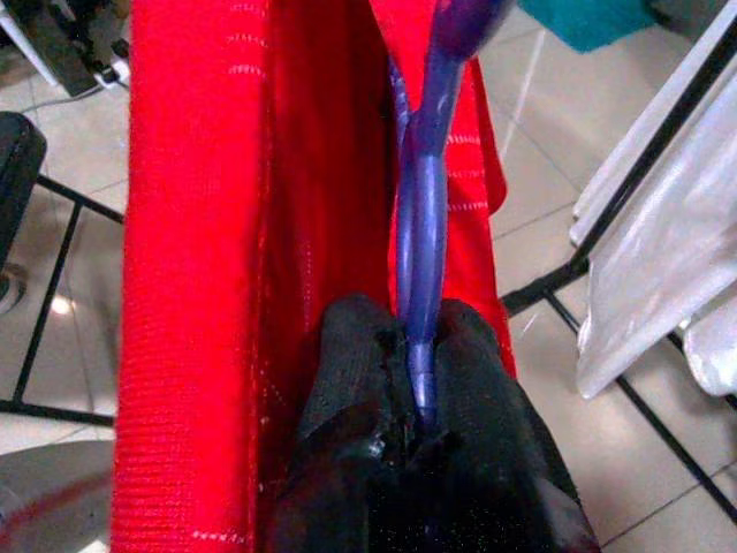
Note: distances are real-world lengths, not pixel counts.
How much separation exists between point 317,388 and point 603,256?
0.834 m

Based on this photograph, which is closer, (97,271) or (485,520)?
(485,520)

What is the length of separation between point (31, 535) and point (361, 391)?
42.0 cm

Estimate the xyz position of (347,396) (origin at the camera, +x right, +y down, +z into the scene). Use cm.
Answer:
(-0.3, 1.8, 6.5)

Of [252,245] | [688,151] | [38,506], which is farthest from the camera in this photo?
[688,151]

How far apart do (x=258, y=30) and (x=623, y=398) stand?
0.870 meters

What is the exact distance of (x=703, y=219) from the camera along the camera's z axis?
51.5 cm

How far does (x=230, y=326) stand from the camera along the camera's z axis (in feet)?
0.252

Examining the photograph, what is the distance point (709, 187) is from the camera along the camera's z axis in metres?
0.516

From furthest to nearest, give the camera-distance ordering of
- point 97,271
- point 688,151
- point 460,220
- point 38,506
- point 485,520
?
point 97,271, point 688,151, point 38,506, point 460,220, point 485,520

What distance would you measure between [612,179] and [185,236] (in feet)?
2.766

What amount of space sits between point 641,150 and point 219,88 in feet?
2.547

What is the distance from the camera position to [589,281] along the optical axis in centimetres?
84.8

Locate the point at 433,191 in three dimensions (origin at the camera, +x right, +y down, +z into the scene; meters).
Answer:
(0.010, -0.013, 0.074)

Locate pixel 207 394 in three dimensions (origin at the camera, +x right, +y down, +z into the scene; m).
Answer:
(-0.026, 0.020, 0.073)

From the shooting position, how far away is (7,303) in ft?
3.240

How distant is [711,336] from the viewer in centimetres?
51.5

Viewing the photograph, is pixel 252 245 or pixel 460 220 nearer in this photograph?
pixel 252 245

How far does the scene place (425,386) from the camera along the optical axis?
0.072 metres

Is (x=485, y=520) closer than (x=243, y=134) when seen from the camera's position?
Yes

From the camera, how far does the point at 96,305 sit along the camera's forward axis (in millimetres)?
971

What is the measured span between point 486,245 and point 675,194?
60.2cm

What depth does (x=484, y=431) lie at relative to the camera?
0.201ft
